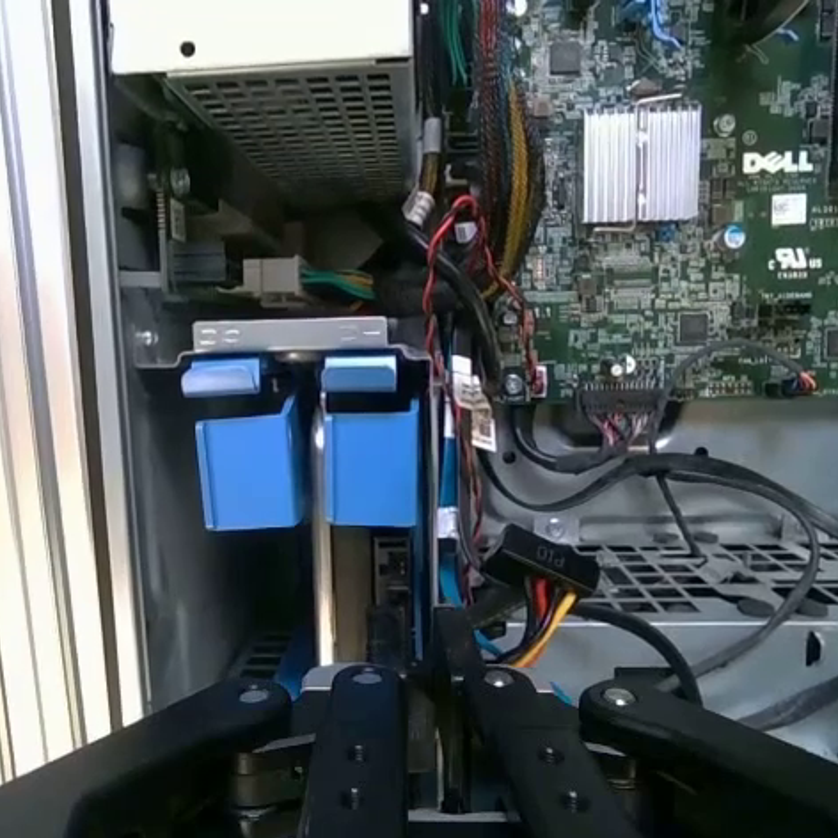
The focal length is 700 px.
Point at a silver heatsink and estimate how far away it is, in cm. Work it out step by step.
Position in the image: (640, 150)
Opposite edges: (583, 163), (700, 163)
Size in pixels = 700 − 583 = 117 px
True size ≈ 4.5 cm
Distance from the camera = focal length × true size ÷ size in pixels = 700 × 4.5 ÷ 117 = 26.9 cm
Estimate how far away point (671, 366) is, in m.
0.286
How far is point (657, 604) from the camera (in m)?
0.233
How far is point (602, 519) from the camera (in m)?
0.306
